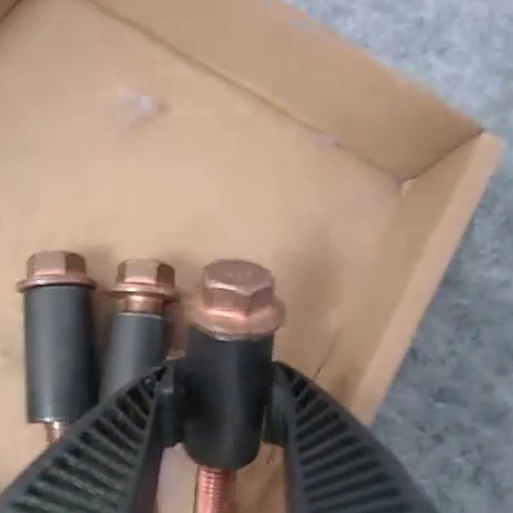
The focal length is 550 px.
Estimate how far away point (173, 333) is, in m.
0.173
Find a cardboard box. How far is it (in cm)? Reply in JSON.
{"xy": [188, 133], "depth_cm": 19.3}
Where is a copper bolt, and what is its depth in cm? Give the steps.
Pixel: (145, 289)
Opposite edges: (116, 283), (175, 289)
Size in the image = sqrt((175 - 116)**2 + (289 - 283)**2) = 59 px
Actual size ~ 1.8 cm
Depth = focal length * actual size / size in the image = 550 * 1.8 / 59 = 16.8 cm
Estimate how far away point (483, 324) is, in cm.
19.2
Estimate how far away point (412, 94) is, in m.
0.164
